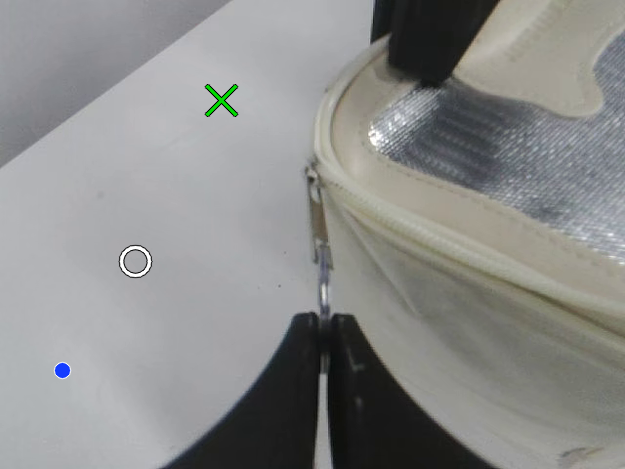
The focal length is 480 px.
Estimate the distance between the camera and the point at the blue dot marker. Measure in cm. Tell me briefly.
Roughly 27 cm.
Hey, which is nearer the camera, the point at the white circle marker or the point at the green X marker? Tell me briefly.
The point at the white circle marker sits closer.
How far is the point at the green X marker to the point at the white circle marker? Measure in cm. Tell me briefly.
It comes to 14 cm.
